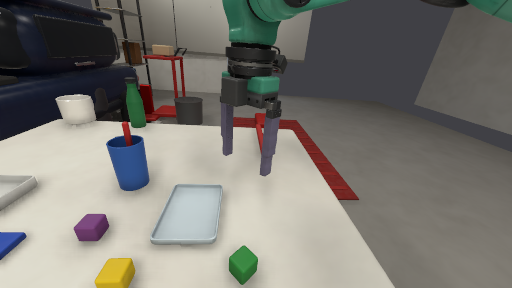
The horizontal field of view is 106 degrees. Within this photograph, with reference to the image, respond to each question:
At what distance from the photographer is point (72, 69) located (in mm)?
2036

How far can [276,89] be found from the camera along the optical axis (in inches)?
10.83

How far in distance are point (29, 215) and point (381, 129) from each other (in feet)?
14.232

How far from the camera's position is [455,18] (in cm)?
512.6

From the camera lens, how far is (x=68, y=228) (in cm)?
33.6

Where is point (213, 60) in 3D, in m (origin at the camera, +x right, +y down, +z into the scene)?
(-1.116, -2.192, 5.144)

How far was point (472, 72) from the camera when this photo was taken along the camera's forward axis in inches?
185.36

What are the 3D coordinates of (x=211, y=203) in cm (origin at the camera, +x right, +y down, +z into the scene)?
(-9.4, 12.5, 41.2)

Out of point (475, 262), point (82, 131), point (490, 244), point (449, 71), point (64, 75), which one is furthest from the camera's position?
point (449, 71)

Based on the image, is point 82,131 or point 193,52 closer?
point 82,131

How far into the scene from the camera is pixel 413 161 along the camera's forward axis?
256.7 cm

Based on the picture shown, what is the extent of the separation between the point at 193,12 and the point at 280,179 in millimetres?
5427

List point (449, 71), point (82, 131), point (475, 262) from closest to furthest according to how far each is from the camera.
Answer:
1. point (82, 131)
2. point (475, 262)
3. point (449, 71)

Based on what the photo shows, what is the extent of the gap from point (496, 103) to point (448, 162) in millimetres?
3304

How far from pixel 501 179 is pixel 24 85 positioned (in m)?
4.832

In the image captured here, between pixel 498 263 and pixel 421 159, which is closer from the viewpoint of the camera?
pixel 498 263

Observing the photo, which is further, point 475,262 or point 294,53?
point 294,53

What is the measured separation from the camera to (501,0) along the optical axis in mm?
237

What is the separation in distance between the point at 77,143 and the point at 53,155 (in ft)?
0.254

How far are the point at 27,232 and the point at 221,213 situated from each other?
31.6 centimetres

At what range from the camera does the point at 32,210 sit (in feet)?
1.197

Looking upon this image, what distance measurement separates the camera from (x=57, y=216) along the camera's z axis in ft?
1.171

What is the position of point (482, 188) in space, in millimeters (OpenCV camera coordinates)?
(2436, 479, 2107)
